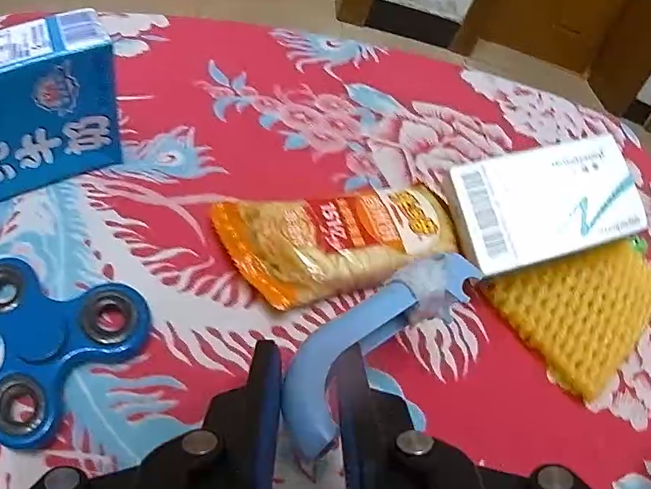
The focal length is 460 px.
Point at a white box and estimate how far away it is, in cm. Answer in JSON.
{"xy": [546, 208], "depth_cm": 16.8}
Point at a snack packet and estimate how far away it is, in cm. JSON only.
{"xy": [327, 241], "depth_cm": 17.0}
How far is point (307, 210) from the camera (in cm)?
17.4
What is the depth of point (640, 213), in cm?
16.5
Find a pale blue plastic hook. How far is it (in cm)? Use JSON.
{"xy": [357, 334], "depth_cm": 11.9}
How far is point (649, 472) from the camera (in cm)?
15.4
